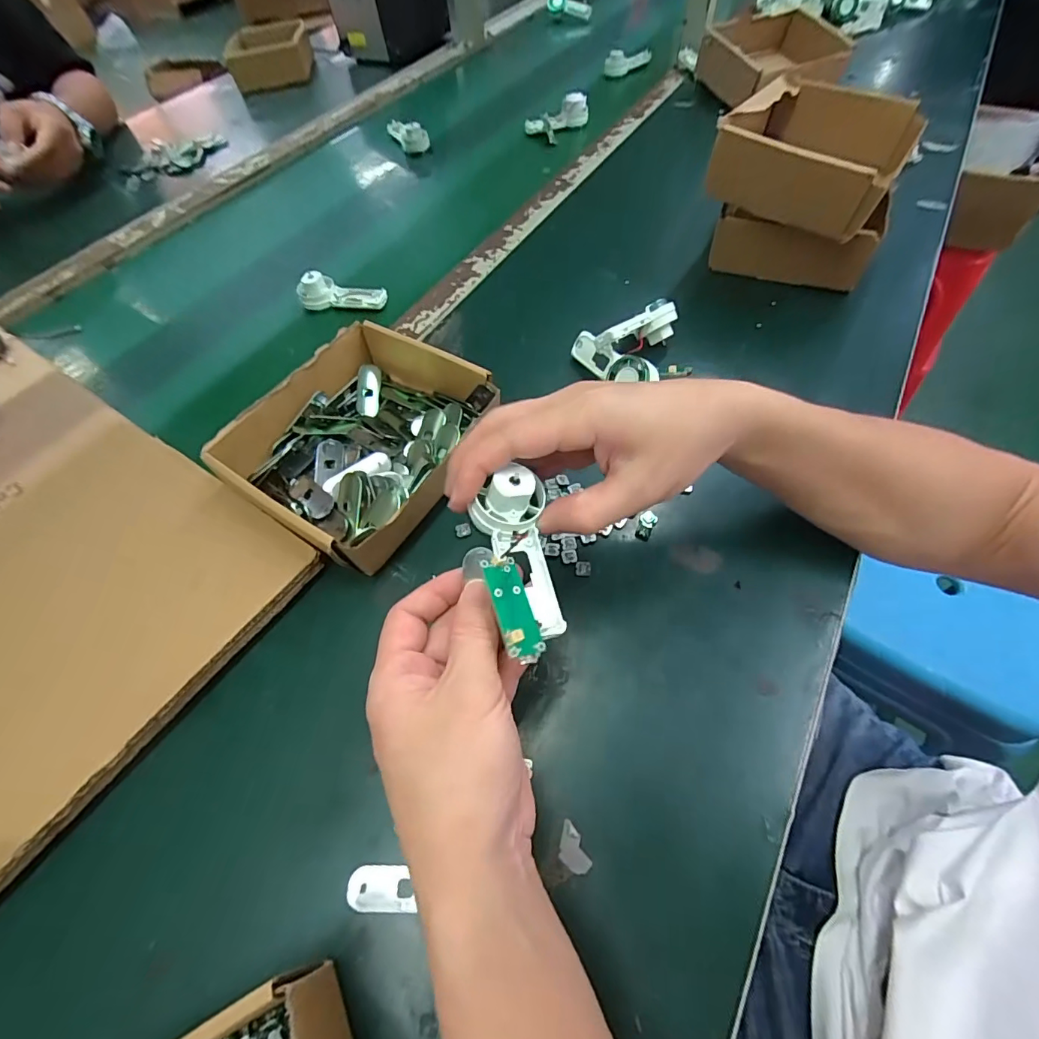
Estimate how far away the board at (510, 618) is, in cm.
22.4
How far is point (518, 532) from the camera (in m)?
0.234
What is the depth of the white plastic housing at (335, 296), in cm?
50.0
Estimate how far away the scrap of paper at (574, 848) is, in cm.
24.8
